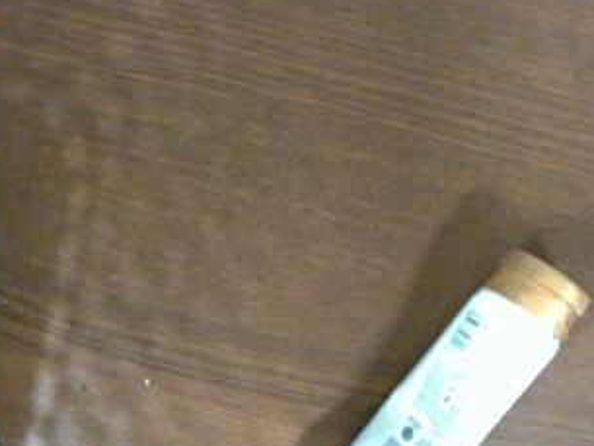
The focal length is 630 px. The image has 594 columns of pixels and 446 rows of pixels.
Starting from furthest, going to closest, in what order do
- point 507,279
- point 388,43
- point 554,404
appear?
point 388,43 > point 554,404 > point 507,279

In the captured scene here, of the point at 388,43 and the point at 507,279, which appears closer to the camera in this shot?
the point at 507,279

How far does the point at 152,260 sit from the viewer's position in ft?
1.204

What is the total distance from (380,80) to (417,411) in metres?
0.184

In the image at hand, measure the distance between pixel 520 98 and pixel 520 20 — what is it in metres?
0.045

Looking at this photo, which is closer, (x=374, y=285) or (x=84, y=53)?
(x=374, y=285)

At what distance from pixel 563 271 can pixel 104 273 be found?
26.0 centimetres

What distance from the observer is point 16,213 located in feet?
1.235

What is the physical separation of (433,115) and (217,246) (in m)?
0.144

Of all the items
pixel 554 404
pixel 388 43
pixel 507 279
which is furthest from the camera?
pixel 388 43

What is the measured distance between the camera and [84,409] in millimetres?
364

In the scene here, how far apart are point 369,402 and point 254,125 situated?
6.68 inches

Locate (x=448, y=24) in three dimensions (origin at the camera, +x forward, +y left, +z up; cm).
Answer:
(36.2, -8.8, 11.4)

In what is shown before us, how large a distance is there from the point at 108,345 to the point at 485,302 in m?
0.212

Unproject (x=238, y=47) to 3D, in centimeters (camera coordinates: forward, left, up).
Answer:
(37.2, 3.4, 10.2)

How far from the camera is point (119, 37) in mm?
379

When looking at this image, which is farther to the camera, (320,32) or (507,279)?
(320,32)

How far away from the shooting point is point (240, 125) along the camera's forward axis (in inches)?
14.49

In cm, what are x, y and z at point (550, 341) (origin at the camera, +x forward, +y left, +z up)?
(30.4, -12.4, -5.8)

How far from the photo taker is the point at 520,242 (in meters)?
0.348

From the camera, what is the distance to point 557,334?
303 millimetres

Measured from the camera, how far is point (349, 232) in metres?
0.358

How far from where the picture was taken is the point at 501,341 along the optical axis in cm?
30.3
